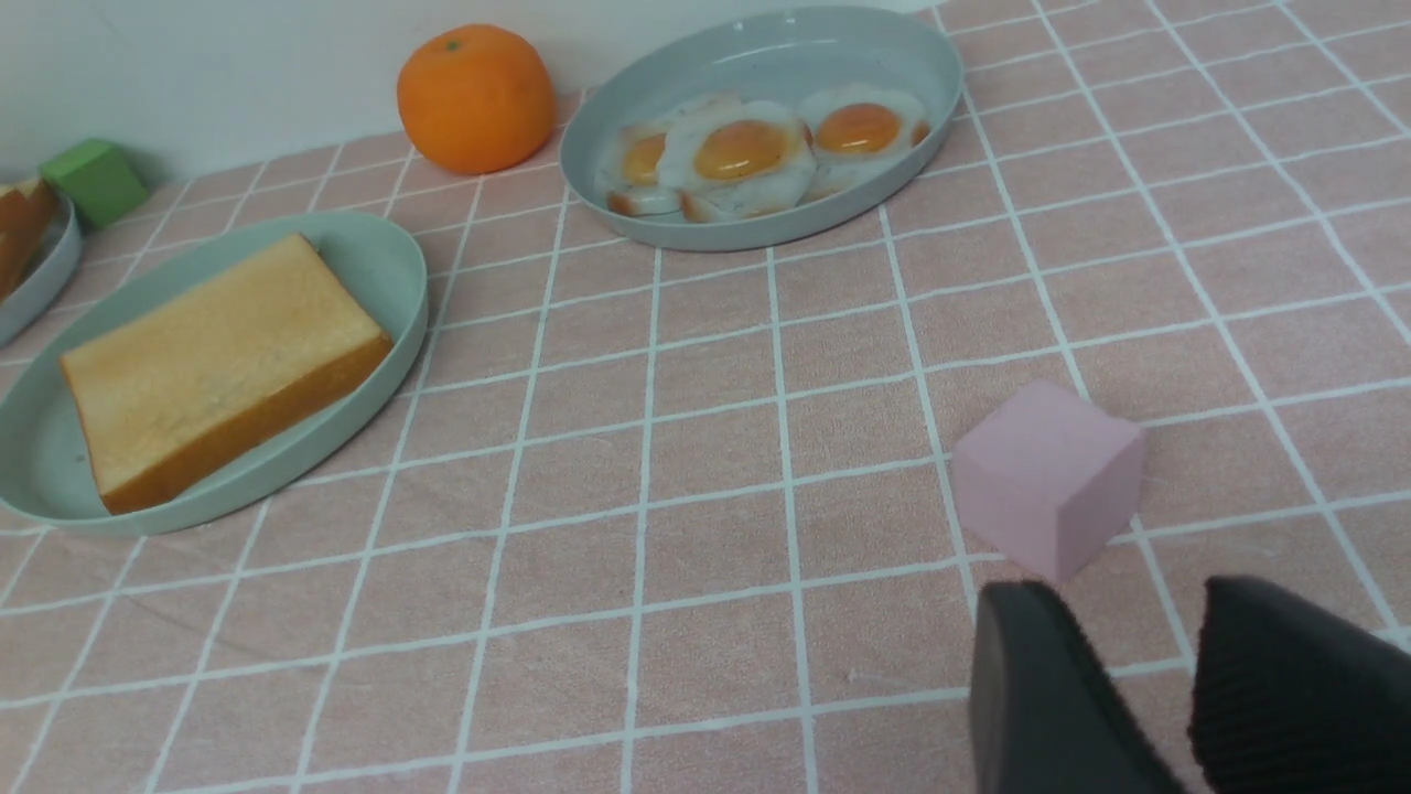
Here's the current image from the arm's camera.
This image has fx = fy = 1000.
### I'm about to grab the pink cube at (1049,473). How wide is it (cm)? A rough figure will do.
That'd be about 5 centimeters.

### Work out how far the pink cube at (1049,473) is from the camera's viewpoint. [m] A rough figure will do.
Its depth is about 0.26 meters.

